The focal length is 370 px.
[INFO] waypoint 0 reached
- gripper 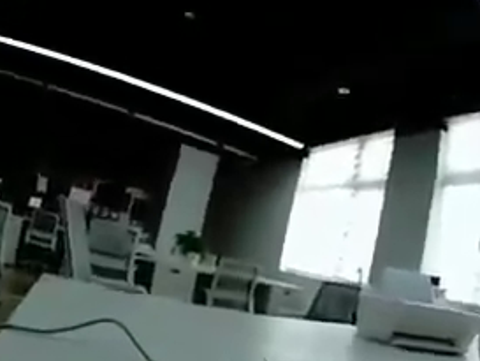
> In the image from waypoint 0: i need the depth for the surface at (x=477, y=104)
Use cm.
Around 288 centimeters
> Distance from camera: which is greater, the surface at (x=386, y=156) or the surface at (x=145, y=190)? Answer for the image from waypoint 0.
The surface at (x=145, y=190)
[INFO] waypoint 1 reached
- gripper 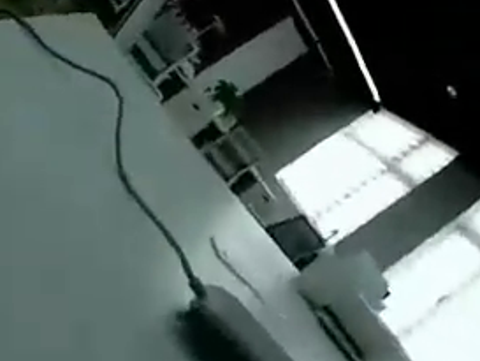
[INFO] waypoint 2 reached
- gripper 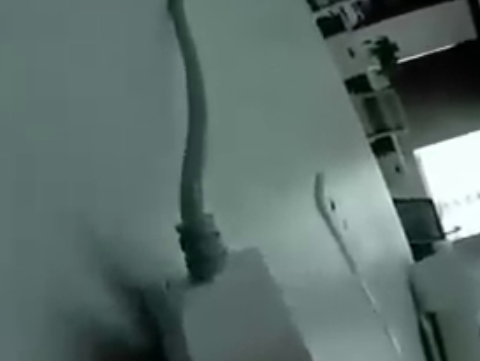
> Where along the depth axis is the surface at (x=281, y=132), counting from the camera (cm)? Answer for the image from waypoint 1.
Around 575 centimeters
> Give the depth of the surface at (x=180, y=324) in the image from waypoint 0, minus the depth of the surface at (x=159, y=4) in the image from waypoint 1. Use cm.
-67 centimeters
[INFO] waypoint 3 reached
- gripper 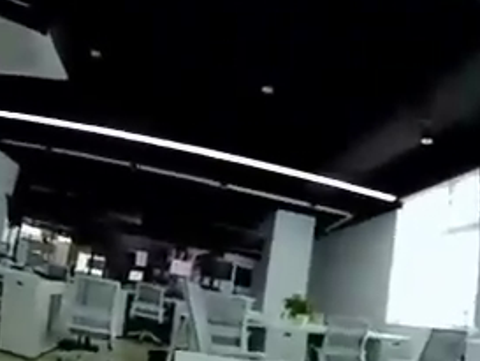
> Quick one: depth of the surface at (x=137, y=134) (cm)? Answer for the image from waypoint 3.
Around 427 centimeters
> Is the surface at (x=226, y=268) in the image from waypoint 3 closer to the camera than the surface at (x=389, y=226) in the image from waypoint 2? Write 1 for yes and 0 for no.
0
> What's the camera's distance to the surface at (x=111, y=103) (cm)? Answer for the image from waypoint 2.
Around 14 centimeters
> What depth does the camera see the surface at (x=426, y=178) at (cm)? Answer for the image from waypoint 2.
Around 382 centimeters
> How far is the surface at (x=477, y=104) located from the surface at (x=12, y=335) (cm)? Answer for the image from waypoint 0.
Around 363 centimeters
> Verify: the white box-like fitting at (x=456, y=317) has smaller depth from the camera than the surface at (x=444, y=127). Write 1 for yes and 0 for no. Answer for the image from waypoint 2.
1
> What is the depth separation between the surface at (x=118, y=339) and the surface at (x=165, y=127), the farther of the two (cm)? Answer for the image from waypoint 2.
Around 6 centimeters
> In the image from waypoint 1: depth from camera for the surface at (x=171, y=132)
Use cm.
Around 89 centimeters
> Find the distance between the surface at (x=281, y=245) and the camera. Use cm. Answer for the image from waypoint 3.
Around 606 centimeters
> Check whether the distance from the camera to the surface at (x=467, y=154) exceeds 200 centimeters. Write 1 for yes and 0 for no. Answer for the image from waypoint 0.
1
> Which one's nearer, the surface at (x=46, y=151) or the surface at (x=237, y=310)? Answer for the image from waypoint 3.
The surface at (x=237, y=310)
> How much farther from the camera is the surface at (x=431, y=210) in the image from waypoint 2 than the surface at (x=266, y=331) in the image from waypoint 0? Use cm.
155 centimeters
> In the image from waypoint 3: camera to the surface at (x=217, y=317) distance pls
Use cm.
Around 309 centimeters
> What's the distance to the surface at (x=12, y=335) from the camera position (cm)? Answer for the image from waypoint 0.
Around 40 centimeters
